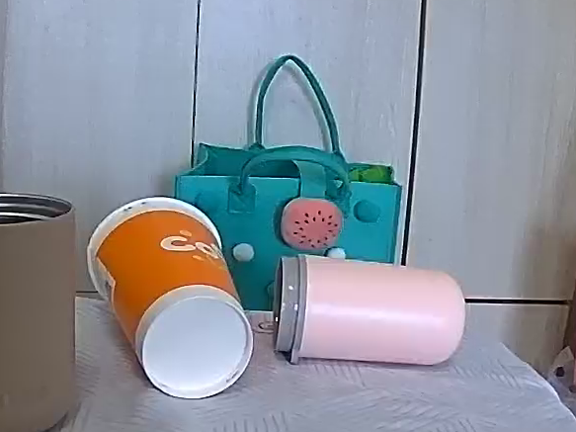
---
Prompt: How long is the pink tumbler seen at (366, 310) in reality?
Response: Looks like 4.6 inches.

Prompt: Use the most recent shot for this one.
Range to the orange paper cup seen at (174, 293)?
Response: 14.6 inches from the camera.

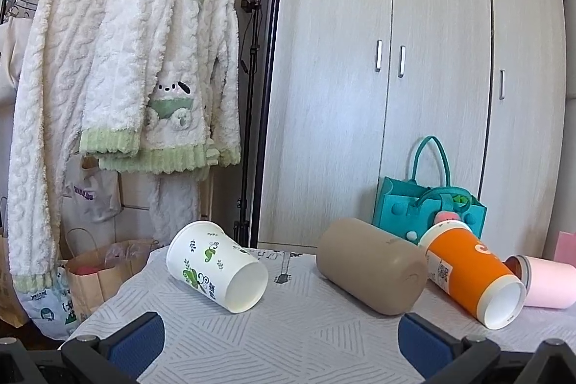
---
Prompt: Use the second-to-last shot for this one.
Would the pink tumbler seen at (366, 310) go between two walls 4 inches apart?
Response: yes

